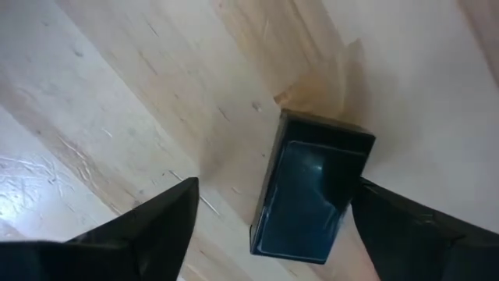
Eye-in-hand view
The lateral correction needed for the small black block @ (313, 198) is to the right.
